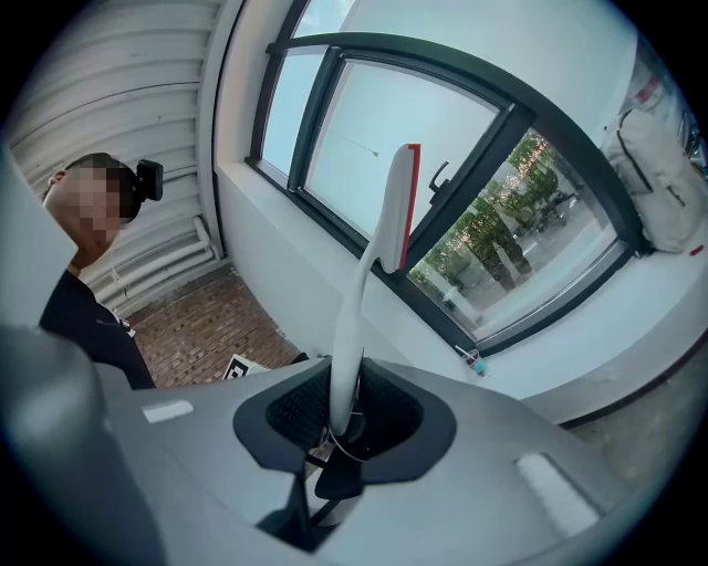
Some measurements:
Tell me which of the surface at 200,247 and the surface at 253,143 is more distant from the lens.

the surface at 200,247

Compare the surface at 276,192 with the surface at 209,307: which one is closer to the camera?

the surface at 276,192

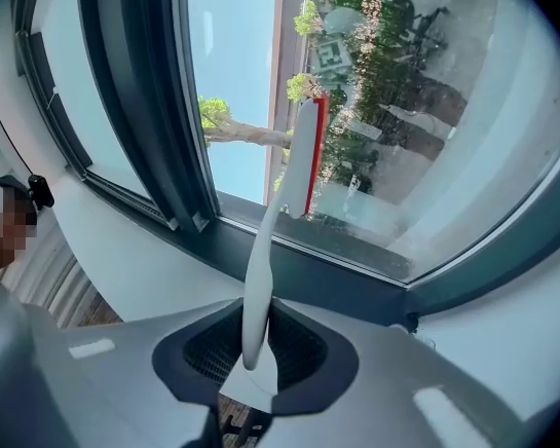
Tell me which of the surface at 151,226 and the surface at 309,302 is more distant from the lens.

the surface at 151,226

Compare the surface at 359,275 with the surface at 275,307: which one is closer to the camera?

the surface at 275,307

